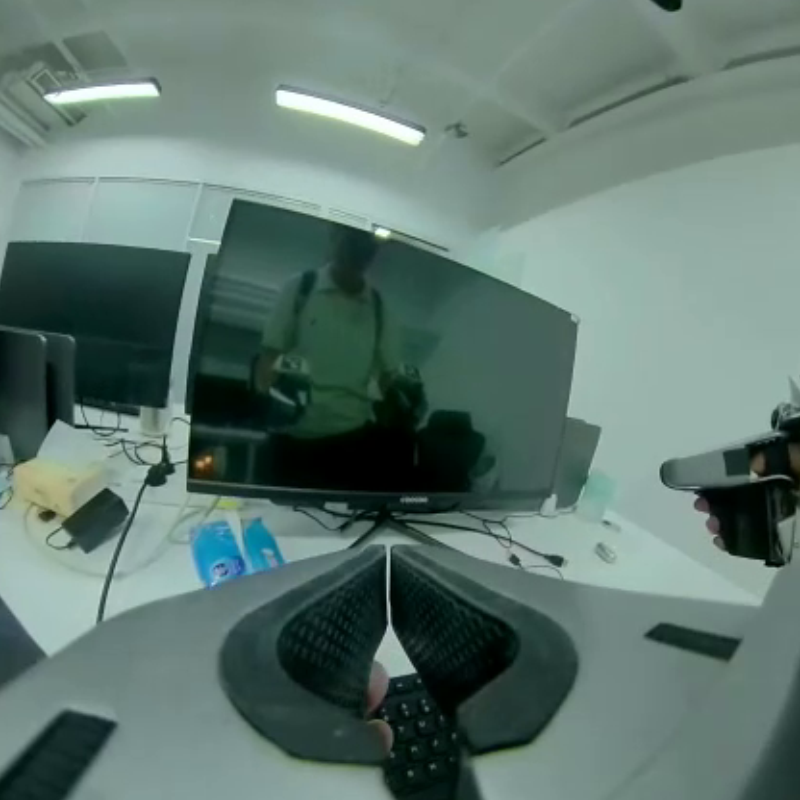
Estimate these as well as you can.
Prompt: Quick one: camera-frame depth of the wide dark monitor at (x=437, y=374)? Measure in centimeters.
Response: 40 centimeters

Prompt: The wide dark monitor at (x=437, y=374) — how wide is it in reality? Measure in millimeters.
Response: 361 millimeters

